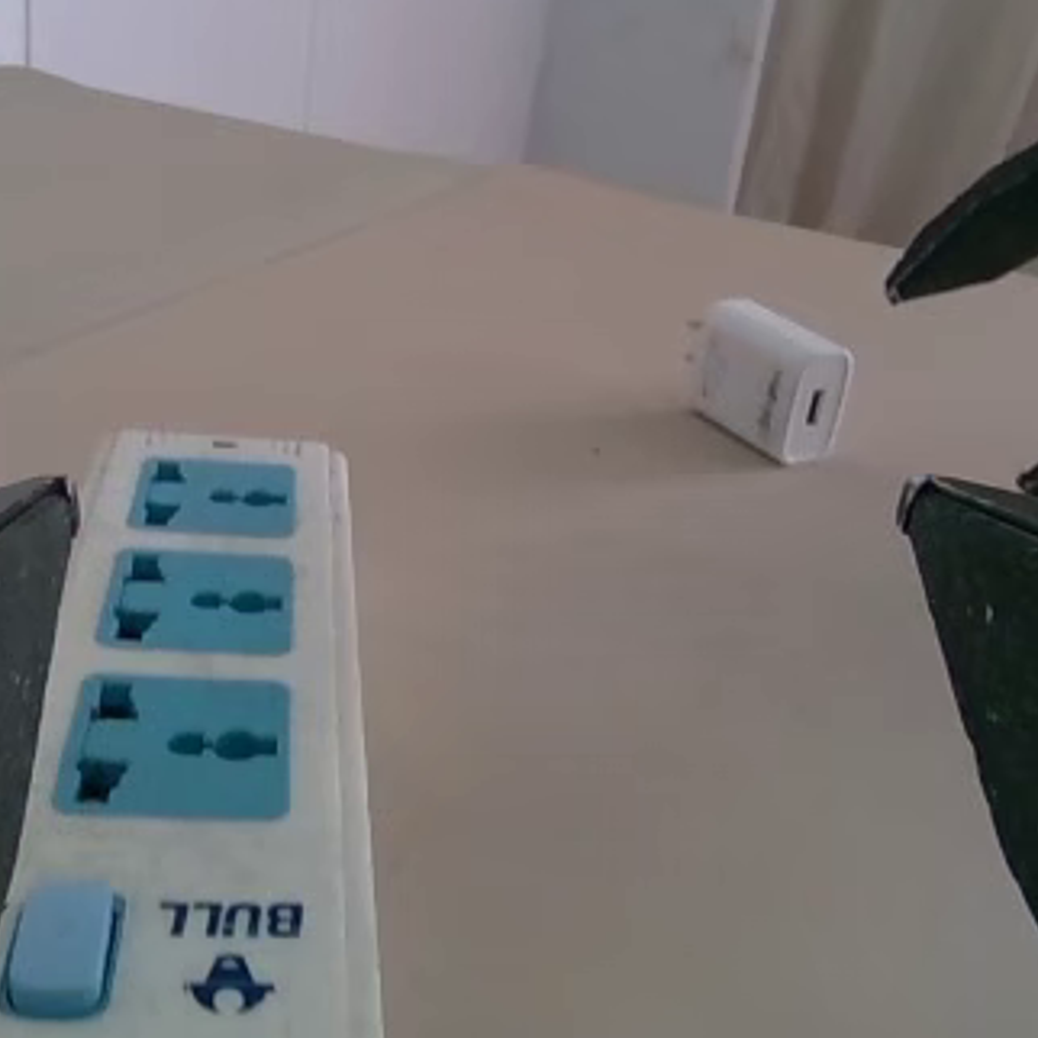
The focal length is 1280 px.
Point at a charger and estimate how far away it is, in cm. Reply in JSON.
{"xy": [775, 378], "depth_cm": 38.4}
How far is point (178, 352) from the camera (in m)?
0.44
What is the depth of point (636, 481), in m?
0.38
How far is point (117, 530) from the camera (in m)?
0.24
